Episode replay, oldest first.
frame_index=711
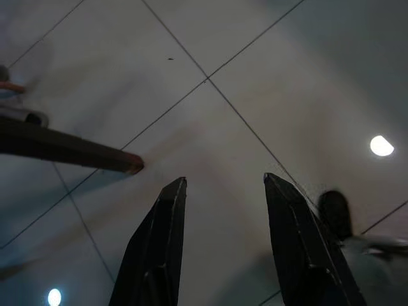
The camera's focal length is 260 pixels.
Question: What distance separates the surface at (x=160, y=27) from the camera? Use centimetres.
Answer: 86.7 cm

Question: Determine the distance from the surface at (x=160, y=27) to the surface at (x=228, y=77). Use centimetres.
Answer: 29.9 cm

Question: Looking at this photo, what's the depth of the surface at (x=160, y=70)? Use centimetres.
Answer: 85.4 cm

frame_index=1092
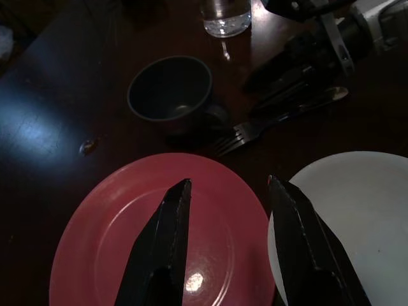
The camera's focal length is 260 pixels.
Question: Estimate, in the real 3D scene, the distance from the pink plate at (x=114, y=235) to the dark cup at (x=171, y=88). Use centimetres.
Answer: 18.4 cm

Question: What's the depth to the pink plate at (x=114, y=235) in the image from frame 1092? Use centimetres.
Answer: 27.3 cm

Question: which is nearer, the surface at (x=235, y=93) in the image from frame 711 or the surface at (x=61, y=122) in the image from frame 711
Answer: the surface at (x=235, y=93) in the image from frame 711

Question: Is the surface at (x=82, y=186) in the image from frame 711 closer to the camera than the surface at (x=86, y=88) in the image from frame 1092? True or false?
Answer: false

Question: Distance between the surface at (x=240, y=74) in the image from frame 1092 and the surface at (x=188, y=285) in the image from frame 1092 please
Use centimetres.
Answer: 27.2 cm

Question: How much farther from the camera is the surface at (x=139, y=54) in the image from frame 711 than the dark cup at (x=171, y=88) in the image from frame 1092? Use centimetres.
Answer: 55.1 cm

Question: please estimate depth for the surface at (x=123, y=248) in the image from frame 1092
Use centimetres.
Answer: 26.3 cm

